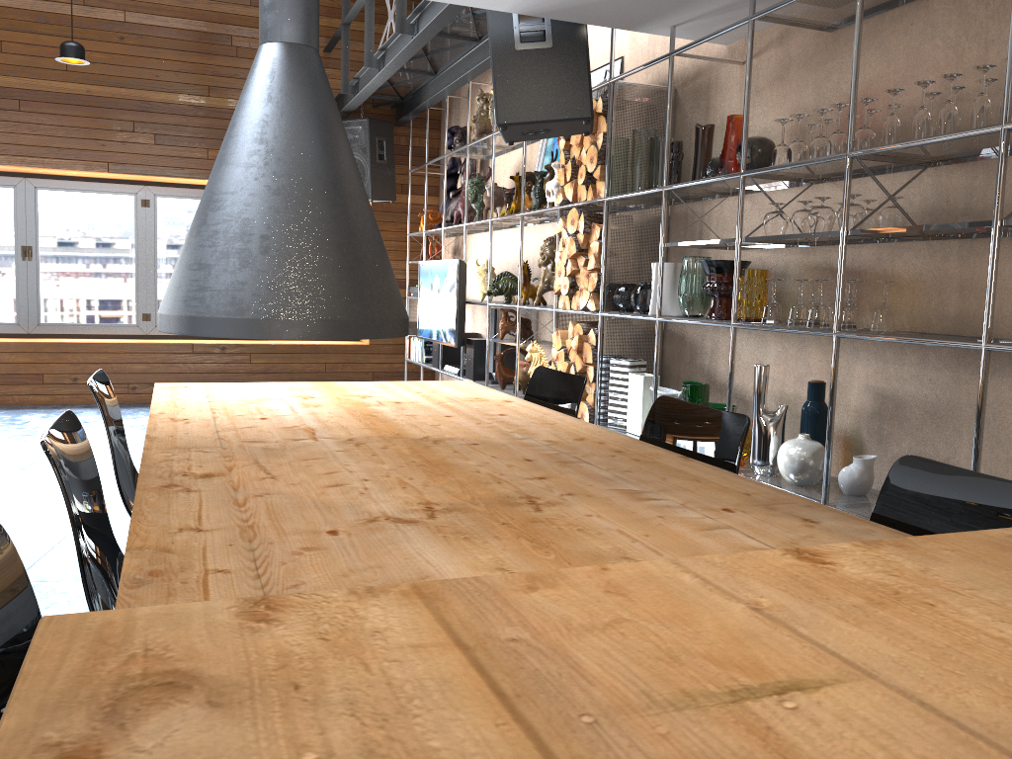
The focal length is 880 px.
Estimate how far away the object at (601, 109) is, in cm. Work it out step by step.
Endpoints: (594, 102), (646, 102)
Real size ~ 26.2 cm
Size in the image = 646 - 594 = 52 px
Depth = focal length * real size / size in the image = 880 * 26.2 / 52 = 443.4 cm
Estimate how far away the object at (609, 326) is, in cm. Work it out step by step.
Endpoints: (570, 323), (632, 323)
Real size ~ 33.2 cm
Size in the image = 632 - 570 = 62 px
Depth = focal length * real size / size in the image = 880 * 33.2 / 62 = 471.2 cm
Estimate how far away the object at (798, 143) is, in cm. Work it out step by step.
Endpoints: (798, 113), (799, 161)
Real size ~ 17.3 cm
Size in the image = sqrt((799 - 798)**2 + (161 - 113)**2) = 48 px
Depth = focal length * real size / size in the image = 880 * 17.3 / 48 = 317.2 cm
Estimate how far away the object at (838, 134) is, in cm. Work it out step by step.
Endpoints: (839, 102), (837, 153)
Real size ~ 17.4 cm
Size in the image = sqrt((839 - 837)**2 + (153 - 102)**2) = 51 px
Depth = focal length * real size / size in the image = 880 * 17.4 / 51 = 300.2 cm
